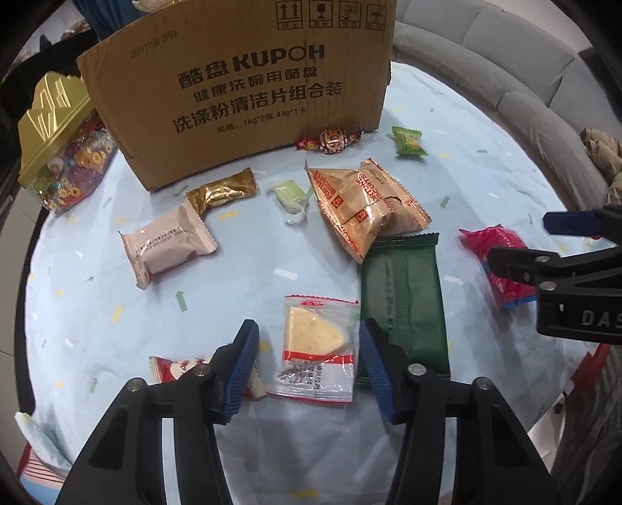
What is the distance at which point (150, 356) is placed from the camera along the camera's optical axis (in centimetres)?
12.2

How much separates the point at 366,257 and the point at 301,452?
0.12m

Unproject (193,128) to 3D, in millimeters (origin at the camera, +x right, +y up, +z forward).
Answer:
(-87, 103, 146)

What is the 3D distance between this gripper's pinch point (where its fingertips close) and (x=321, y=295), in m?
0.02

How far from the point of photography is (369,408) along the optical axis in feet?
0.36

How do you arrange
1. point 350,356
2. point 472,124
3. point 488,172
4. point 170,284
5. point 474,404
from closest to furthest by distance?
point 474,404 → point 350,356 → point 170,284 → point 488,172 → point 472,124

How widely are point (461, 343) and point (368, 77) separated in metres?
0.21

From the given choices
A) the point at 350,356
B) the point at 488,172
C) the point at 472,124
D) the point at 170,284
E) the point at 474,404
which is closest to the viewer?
the point at 474,404

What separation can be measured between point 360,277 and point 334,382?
6.3 centimetres

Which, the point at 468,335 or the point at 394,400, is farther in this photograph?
the point at 468,335

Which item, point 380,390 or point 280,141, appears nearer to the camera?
point 380,390

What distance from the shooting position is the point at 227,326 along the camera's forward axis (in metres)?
0.13

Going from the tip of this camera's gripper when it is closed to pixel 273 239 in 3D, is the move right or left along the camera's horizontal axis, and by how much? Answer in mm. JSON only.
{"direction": "left", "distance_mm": 22}

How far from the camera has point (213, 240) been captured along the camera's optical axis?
147 millimetres

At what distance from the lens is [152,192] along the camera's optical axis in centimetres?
18.3

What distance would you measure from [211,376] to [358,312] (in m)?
0.09

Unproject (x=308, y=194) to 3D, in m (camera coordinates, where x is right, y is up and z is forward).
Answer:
(0.000, 0.052, 0.172)

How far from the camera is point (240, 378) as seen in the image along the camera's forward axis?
3.14 inches

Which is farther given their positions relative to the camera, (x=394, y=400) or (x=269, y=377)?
(x=269, y=377)

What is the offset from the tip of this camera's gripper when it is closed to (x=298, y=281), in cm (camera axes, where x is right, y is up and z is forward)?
(-0.5, 2.4, 1.3)

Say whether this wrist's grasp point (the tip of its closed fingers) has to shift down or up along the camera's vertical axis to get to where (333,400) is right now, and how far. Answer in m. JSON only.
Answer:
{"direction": "down", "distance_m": 0.033}

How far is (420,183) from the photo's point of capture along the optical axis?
17.6cm

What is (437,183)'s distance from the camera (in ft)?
0.58

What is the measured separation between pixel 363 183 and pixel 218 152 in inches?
5.02

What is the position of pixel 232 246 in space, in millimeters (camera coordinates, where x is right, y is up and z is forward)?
(-51, 11, 155)

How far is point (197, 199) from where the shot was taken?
0.17 m

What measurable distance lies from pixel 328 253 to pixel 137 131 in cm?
17.0
